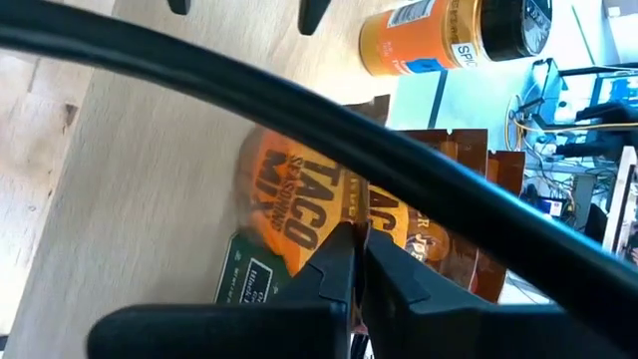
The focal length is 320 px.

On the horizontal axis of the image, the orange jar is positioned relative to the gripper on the right.
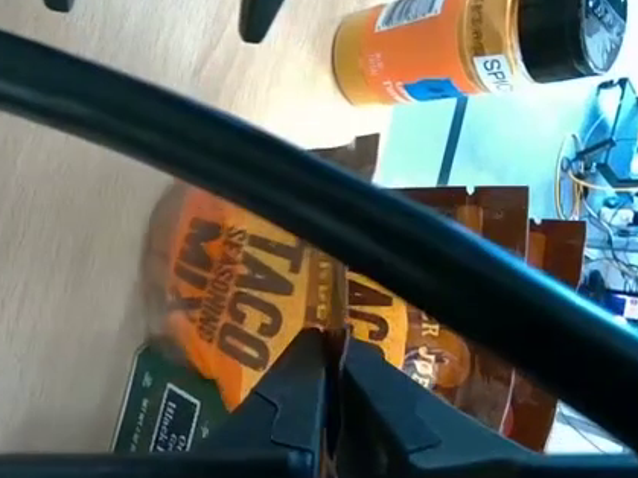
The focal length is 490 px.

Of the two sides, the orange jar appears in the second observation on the right.
